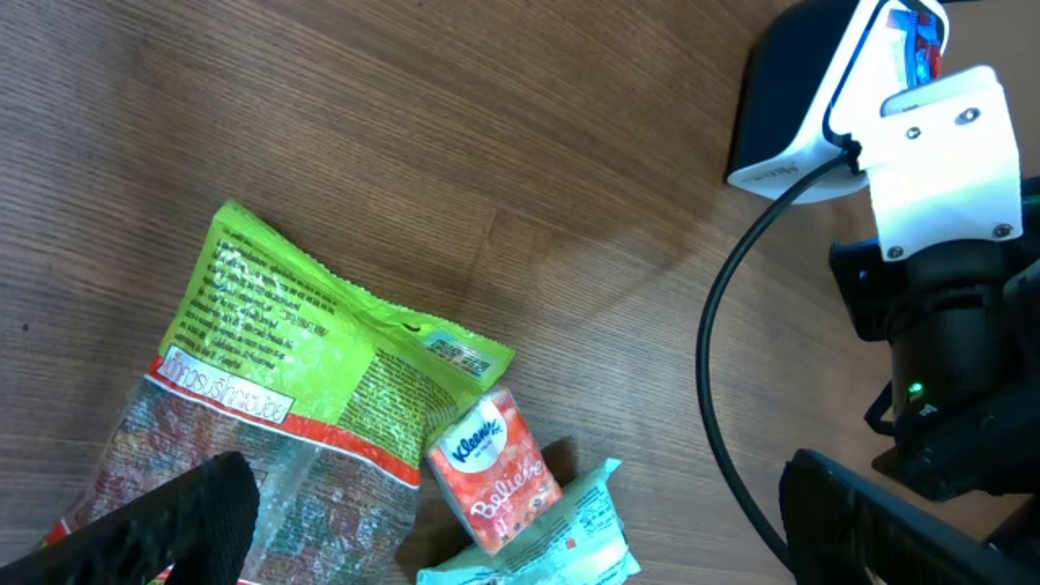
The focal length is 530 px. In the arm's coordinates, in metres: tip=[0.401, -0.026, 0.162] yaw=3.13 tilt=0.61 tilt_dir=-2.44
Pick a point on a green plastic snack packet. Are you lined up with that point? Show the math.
Green plastic snack packet: at (309, 376)
Going straight down, the gripper lands at: (363, 351)
Error right in the image ~ -0.020 m
Error up in the image ~ -0.008 m
Image right, in the arm's axes = (cos(yaw), sin(yaw)) = (cos(3.13), sin(3.13)) = (-1.000, 0.012)
Image up, in the arm's axes = (-sin(yaw), cos(yaw)) = (-0.012, -1.000)
Move = error right * image right + error up * image up = -0.020 * (-1.000, 0.012) + (-0.008) * (-0.012, -1.000) = (0.020, 0.008) m
Goal = tip + move = (0.401, -0.026) + (0.020, 0.008) = (0.421, -0.018) m
Length of the move = sqrt(0.020**2 + 0.008**2) = 0.022 m
Lined up (within 0.02 m)? 0.022 >= 0.02, so no
